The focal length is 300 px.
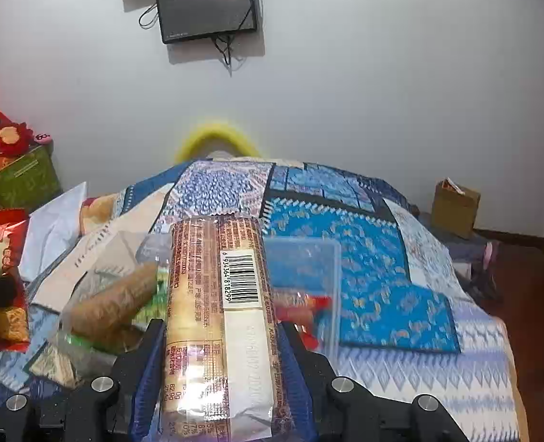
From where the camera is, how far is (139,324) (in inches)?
8.36

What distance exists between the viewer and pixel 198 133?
1296 millimetres

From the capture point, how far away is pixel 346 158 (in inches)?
51.71

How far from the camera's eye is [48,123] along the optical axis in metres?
1.254

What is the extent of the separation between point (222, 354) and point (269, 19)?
1273mm

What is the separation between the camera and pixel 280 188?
508 mm

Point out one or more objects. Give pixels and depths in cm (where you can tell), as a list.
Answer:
- clear plastic bin (314, 275)
- long biscuit pack (219, 323): 9.7 cm
- patterned quilt (396, 275): 37.6 cm

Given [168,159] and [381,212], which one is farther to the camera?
[168,159]

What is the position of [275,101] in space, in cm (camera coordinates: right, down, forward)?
(3.1, -51.2, 120.6)

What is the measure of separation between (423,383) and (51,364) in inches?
16.21

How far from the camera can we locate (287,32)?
3.420 ft

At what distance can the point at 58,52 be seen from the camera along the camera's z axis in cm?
104.8

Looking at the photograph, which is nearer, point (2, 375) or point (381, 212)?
point (2, 375)

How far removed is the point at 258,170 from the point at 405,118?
0.962 metres

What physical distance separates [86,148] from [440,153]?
70.85 inches

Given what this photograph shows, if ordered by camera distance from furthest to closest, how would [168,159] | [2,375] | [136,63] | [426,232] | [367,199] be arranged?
[168,159], [136,63], [367,199], [426,232], [2,375]

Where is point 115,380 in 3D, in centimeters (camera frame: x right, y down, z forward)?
(-4.3, 4.5, 6.6)

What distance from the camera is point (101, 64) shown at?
1.111 meters
